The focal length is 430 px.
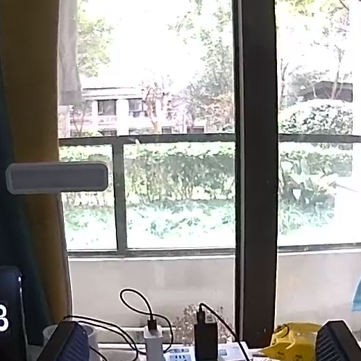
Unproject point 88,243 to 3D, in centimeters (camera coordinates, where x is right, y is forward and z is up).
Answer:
(-49.3, 223.0, -33.0)

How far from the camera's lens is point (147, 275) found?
2.142 m

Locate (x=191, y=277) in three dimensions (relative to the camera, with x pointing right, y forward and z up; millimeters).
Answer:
(53, 2130, -493)

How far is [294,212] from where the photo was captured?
227.7cm

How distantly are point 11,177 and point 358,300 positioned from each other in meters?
0.631

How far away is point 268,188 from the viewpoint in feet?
2.558

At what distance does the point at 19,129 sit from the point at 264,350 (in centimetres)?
52.2

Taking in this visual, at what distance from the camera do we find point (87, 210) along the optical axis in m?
2.202

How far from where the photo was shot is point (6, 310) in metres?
0.661

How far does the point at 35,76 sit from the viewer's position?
63.6 cm

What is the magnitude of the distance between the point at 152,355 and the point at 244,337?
251mm

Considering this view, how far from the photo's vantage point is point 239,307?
0.834 meters

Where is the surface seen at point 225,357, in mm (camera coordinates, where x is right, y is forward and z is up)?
(73, 656, -290)

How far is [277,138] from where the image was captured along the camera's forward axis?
0.771m

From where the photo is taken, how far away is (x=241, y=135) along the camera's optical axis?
773mm

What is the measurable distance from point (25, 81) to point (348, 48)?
5.644ft
